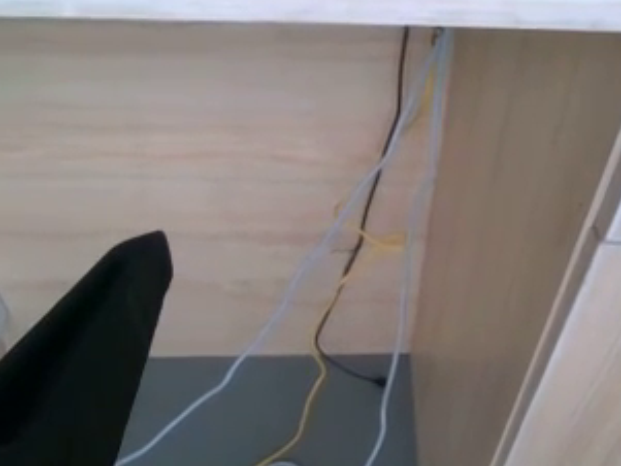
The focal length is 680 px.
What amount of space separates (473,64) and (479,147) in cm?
8.7

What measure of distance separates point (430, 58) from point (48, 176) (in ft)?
1.80

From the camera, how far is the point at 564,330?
0.44m

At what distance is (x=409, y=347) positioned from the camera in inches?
47.41

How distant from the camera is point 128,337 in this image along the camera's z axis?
115 mm

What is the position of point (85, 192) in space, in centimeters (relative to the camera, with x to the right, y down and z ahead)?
(-31.4, -5.3, 100.9)

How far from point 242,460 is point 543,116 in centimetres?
83.6

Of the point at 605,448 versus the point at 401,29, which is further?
the point at 401,29

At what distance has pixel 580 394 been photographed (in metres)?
0.50

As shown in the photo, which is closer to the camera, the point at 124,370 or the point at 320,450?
the point at 124,370

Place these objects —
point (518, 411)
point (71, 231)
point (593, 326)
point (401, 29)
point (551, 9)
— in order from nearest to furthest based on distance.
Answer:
1. point (551, 9)
2. point (593, 326)
3. point (518, 411)
4. point (401, 29)
5. point (71, 231)

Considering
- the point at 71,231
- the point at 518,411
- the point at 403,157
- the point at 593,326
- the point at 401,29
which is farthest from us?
the point at 71,231

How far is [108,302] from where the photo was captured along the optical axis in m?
0.11

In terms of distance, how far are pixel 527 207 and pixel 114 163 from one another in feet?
2.07

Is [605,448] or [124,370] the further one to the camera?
[605,448]

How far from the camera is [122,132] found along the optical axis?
932mm

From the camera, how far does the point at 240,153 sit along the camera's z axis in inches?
37.07

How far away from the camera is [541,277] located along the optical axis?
0.47m

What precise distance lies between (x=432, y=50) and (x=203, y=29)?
0.27 meters

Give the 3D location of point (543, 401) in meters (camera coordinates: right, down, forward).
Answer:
(0.179, 0.130, 0.501)

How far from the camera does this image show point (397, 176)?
939mm

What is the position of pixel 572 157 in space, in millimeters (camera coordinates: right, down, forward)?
(165, -47, 416)

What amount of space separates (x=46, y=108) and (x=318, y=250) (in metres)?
0.42
